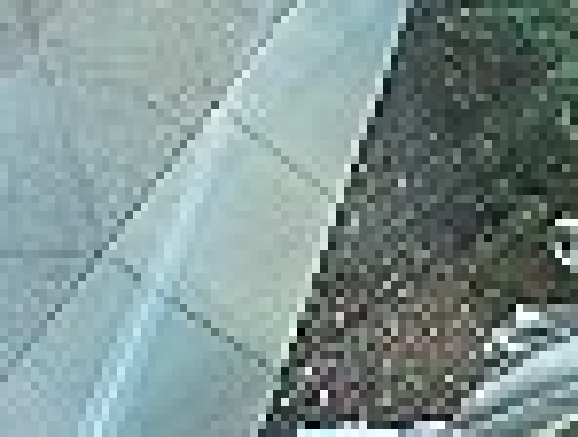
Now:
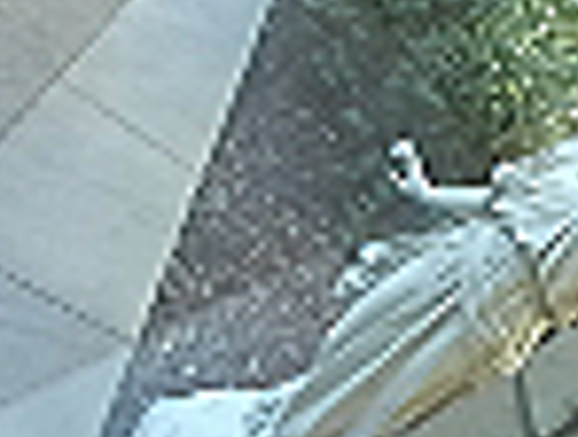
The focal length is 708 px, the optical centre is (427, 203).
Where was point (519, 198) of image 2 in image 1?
out of view
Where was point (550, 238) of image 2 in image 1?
out of view
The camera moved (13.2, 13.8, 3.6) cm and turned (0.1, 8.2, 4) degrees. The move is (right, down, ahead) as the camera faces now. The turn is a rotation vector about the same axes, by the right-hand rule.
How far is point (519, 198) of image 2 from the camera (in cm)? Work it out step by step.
In image 1: out of view, so can't triangulate
Estimated depth ≈ 110.9 cm
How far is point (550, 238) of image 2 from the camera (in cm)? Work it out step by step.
In image 1: out of view, so can't triangulate
Estimated depth ≈ 110.0 cm
